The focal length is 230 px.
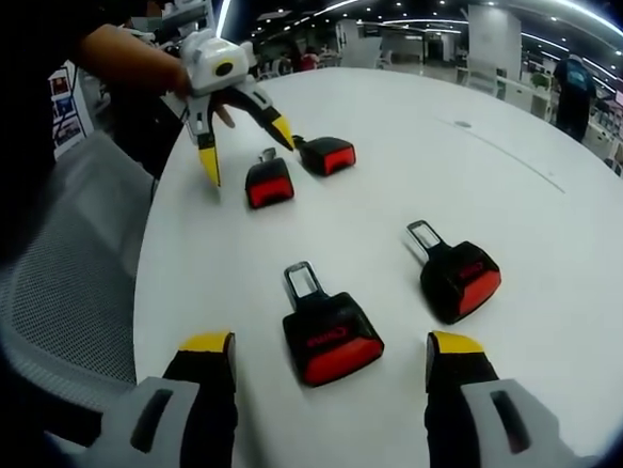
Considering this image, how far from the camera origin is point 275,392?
0.118 metres

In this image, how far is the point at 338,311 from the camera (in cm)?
12.6

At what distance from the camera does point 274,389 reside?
0.119 meters

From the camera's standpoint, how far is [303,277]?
0.580 feet

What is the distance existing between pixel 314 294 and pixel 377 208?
0.112 meters

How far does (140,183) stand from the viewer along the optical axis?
0.351 metres

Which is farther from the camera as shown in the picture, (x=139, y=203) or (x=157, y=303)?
(x=139, y=203)

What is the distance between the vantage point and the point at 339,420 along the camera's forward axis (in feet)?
0.325

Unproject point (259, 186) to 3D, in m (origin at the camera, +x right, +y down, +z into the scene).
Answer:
(-0.055, -0.050, 0.232)

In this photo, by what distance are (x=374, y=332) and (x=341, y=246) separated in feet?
0.301

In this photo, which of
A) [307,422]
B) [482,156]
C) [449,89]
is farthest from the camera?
[449,89]

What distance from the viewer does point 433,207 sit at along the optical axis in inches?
8.19

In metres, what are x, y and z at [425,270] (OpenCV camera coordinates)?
(0.079, 0.026, 0.142)

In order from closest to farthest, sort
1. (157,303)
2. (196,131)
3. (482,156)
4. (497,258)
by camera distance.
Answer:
(497,258)
(157,303)
(196,131)
(482,156)

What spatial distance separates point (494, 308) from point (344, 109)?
0.523m

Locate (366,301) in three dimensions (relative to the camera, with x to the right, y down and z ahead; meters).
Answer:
(0.039, 0.049, 0.154)

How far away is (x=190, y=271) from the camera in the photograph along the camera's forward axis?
0.204 meters

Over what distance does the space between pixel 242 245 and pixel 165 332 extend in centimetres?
11.6

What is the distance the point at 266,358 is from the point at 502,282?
0.195 meters

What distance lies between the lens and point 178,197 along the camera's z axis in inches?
12.78

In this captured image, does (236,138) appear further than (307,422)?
Yes

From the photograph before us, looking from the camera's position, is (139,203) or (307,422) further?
(139,203)

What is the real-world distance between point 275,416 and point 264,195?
0.667 feet
